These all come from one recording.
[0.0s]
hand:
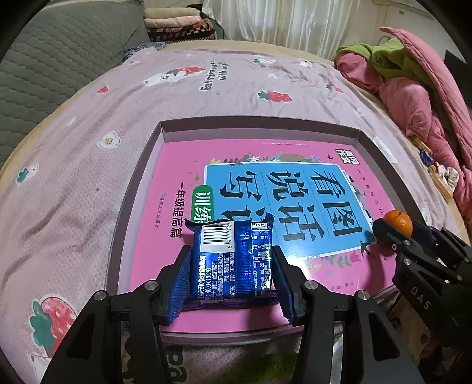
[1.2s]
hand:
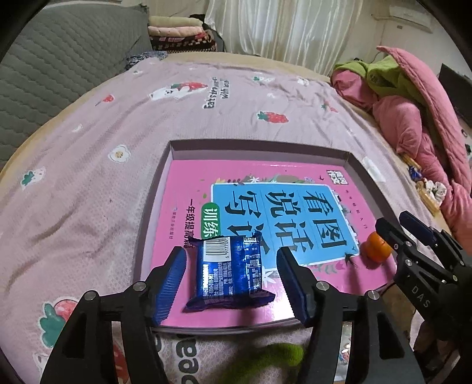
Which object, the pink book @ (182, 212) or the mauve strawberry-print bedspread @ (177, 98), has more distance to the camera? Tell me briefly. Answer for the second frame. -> The mauve strawberry-print bedspread is farther.
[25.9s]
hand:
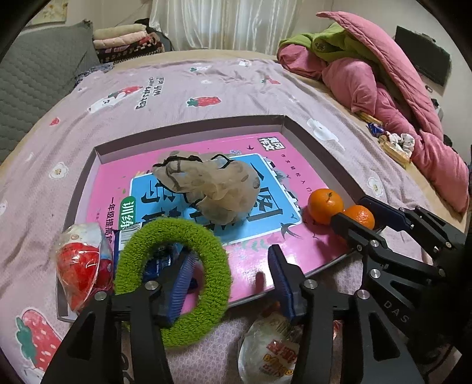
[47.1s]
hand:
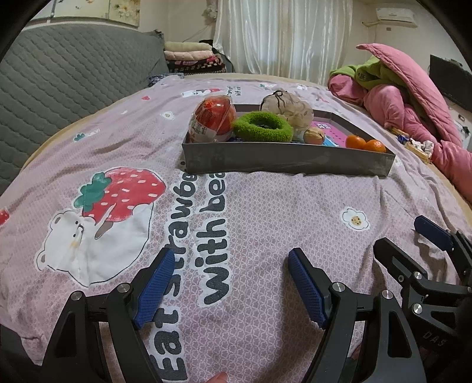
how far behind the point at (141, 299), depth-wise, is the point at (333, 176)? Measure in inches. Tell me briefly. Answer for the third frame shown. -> Around 5.3 inches, I think.
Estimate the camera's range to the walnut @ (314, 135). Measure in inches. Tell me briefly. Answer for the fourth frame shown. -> Estimated at 8.9 inches.
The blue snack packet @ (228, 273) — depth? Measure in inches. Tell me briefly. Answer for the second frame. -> I'd estimate 5.1 inches.
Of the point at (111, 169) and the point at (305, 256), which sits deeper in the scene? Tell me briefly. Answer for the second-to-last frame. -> The point at (111, 169).
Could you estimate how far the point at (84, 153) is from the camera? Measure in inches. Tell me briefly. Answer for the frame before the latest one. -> That's 8.7 inches.
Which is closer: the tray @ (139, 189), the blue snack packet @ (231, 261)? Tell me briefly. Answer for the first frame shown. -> That would be the blue snack packet.
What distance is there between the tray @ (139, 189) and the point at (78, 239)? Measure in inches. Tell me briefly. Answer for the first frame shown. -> Around 3.5 inches, point to point.
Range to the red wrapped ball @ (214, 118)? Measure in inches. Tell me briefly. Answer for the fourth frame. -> Close to 6.7 inches.
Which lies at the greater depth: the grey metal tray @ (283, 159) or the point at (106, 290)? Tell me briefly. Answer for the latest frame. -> Farther: the grey metal tray @ (283, 159)
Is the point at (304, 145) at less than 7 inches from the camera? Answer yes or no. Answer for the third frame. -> No.
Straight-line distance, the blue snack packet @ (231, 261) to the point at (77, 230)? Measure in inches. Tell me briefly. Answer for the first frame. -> That's roughly 6.6 inches.
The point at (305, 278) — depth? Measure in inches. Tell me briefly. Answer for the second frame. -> Maybe 3.1 inches.
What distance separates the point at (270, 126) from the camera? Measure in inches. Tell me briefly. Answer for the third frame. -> Estimated at 10.6 inches.
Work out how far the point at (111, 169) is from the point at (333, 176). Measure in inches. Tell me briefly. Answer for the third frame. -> Close to 11.4 inches.
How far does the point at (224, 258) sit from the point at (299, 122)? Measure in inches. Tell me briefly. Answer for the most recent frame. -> Just about 8.5 inches.
